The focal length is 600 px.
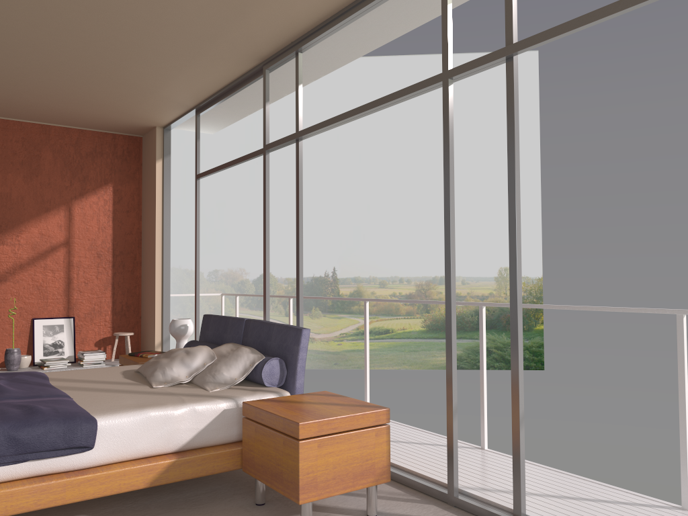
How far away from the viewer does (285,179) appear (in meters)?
24.4

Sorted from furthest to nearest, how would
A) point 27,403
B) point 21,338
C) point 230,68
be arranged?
point 21,338, point 230,68, point 27,403

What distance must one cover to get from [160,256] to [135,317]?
97 centimetres

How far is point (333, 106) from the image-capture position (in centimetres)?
2438

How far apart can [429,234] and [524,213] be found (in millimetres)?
3806

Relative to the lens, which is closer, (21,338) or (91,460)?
(91,460)

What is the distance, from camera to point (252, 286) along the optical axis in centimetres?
2436

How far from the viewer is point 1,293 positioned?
684 centimetres

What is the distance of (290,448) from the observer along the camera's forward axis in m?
2.91

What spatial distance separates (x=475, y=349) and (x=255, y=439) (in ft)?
69.8

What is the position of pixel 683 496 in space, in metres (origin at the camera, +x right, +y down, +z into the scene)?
(1.72, 1.21, 3.01)

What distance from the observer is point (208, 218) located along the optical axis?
969 inches

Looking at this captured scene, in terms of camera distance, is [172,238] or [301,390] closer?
[301,390]

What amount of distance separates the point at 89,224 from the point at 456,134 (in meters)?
18.8

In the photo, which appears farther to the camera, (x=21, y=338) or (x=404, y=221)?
(x=404, y=221)

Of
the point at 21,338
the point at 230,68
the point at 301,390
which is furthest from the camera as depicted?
the point at 21,338

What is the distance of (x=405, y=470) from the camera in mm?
3713

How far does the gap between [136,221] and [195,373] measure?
4.37m

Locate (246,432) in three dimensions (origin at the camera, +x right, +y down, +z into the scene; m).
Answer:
(-0.54, 0.97, 3.30)

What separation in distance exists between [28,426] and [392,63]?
2339 cm

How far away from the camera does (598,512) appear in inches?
117

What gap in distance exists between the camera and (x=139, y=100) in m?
6.29

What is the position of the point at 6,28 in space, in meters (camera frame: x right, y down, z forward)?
(-2.55, -1.73, 4.49)
